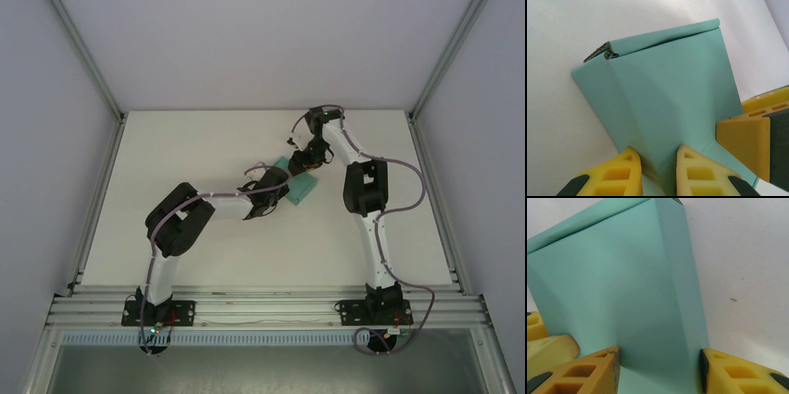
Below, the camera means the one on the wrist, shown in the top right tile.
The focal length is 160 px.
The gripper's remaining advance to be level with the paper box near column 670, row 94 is 1.2 cm.
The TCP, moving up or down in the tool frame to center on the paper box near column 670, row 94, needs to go 3.5 cm up.
